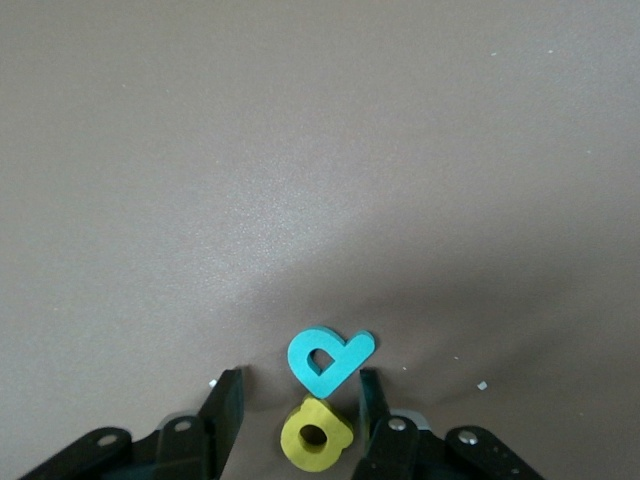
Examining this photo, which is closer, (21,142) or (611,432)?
(611,432)

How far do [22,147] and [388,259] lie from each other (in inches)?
6.56

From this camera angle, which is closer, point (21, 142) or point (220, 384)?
point (220, 384)

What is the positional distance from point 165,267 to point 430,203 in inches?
4.45

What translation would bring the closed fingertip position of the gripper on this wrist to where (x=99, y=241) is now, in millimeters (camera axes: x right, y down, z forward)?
(-85, -63, 1)

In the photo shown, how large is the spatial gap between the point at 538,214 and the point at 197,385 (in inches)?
6.10

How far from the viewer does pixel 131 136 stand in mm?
166

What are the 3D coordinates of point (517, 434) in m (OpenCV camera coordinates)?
(0.076, 0.075, 0.151)

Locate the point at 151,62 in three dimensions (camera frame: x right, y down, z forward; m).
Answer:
(-0.075, -0.079, 0.167)

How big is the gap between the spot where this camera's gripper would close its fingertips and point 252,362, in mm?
24

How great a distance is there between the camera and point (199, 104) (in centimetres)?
16.5

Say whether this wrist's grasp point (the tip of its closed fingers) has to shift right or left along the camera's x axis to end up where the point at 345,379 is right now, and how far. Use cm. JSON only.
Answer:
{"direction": "right", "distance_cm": 1.9}

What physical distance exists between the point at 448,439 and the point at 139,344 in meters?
0.125

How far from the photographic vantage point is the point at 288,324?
0.519ft

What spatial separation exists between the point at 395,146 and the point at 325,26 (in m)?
0.060

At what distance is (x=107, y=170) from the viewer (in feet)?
0.545

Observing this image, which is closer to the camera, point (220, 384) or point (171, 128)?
point (220, 384)

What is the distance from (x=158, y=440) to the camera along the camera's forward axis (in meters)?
0.109

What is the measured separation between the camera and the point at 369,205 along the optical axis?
0.158 m

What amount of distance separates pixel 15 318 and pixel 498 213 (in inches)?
8.19

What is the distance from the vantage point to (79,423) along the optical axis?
0.161 meters

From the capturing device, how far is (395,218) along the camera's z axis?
0.517 feet

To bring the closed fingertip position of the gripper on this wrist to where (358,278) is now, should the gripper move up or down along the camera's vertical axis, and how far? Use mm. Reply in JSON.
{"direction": "up", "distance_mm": 48}

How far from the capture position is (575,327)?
0.497 ft

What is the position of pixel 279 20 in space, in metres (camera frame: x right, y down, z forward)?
(-0.019, -0.096, 0.165)
